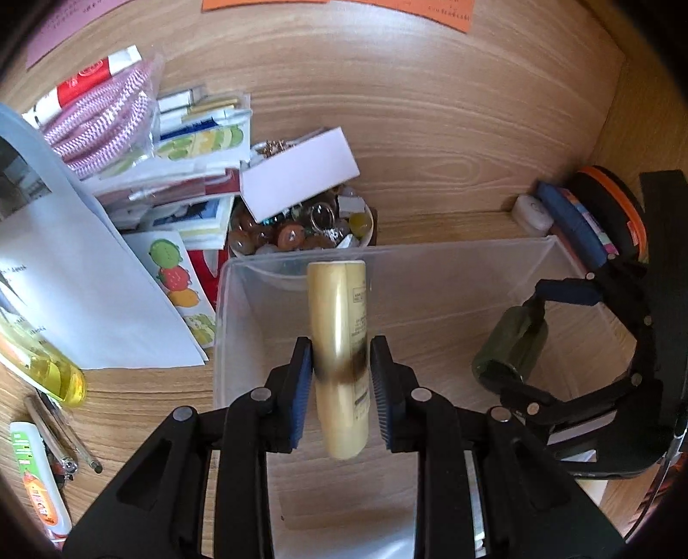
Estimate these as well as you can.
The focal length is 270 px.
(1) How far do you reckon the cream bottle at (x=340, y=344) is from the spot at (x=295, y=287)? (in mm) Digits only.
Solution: 72
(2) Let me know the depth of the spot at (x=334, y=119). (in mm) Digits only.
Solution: 187
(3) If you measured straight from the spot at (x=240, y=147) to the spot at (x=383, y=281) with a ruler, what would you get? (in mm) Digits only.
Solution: 121
